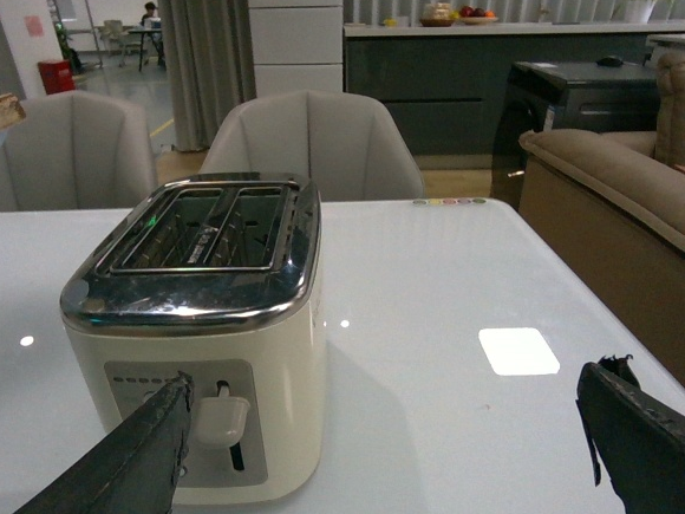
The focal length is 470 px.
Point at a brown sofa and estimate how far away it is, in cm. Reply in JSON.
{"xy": [621, 186], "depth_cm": 119.7}
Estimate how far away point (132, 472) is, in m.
0.07
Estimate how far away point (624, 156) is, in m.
1.27
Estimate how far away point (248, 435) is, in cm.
28.4
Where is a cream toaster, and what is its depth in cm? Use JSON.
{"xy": [202, 340], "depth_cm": 24.9}
